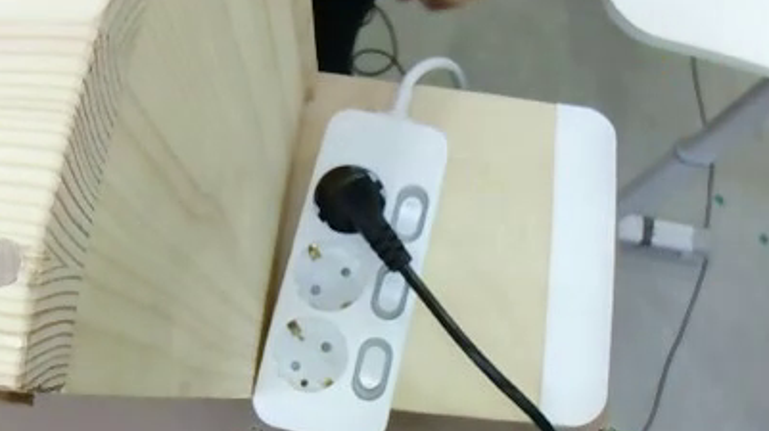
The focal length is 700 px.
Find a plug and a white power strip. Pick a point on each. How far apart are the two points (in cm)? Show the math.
Plug: at (349, 196), depth ≈ 34.7 cm
White power strip: at (336, 336), depth ≈ 34.8 cm
Offset in the image plane ≈ 7.1 cm
Depth offset = 34.8 - 34.7 = 0.1 cm
Total distance = √(offset in the image plane² + depth offset²) = √(7.1² + 0.1²) = 7.1 cm
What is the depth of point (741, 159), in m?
1.494
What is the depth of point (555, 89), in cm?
146.8
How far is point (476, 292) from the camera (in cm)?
40.1
